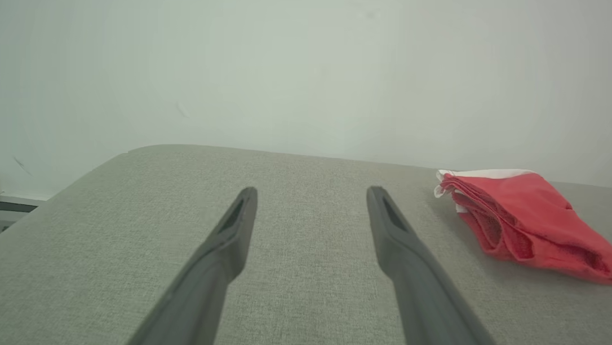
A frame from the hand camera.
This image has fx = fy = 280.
- proximity winner point (x=302, y=257) vs point (x=471, y=160): point (x=302, y=257)
- point (x=298, y=343) camera range (inches): 7.6
- real distance point (x=298, y=343) to point (x=363, y=323) (inches): 2.1
- which farther point (x=514, y=188) or point (x=56, y=91): point (x=56, y=91)
- point (x=214, y=121) depth (from camera) (inches): 25.6
- Euclidean distance point (x=214, y=121) to point (x=514, y=188) (inches): 23.1
